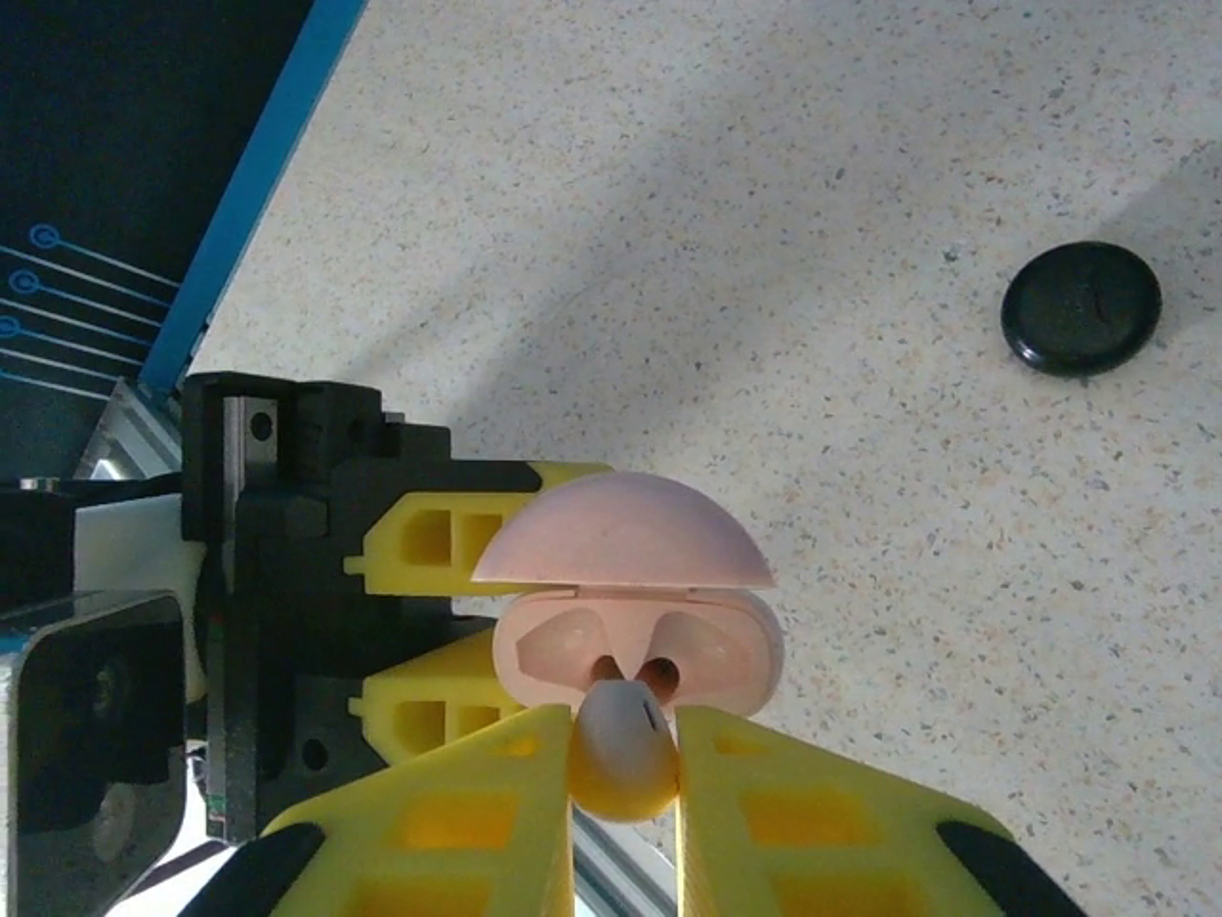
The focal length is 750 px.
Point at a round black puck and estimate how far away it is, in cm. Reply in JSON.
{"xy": [1081, 306], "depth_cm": 25.9}
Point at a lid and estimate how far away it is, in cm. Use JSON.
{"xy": [621, 537], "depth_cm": 10.7}
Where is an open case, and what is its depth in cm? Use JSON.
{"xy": [640, 646], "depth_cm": 11.2}
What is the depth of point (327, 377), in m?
0.484
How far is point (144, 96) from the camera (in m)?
0.536
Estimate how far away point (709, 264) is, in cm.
35.8
